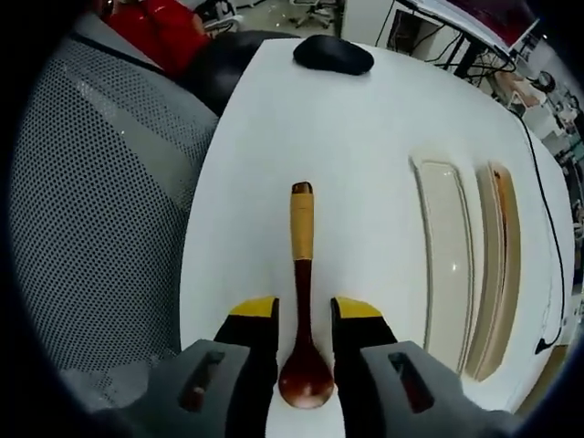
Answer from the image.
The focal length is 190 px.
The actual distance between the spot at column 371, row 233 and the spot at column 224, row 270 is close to 10.9 centimeters.
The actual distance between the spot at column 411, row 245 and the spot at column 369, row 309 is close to 6.8 centimeters.
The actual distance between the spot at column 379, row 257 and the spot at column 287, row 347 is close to 9.1 centimeters.
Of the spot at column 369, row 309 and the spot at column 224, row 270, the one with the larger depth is the spot at column 224, row 270.
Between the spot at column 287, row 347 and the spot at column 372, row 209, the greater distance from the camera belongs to the spot at column 372, row 209.
